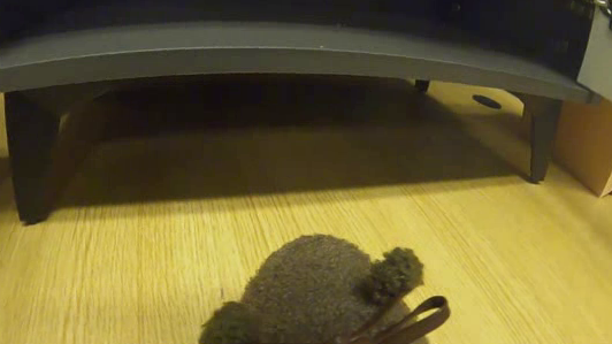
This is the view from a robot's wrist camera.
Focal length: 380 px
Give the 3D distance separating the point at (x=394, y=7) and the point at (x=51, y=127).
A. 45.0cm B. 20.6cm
A
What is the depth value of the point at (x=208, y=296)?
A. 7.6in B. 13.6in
A
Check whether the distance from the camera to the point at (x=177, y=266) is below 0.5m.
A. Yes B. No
A
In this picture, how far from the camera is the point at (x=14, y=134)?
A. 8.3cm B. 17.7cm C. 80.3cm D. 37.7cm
B
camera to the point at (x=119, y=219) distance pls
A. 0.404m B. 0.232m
B
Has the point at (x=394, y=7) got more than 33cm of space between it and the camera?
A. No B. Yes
B
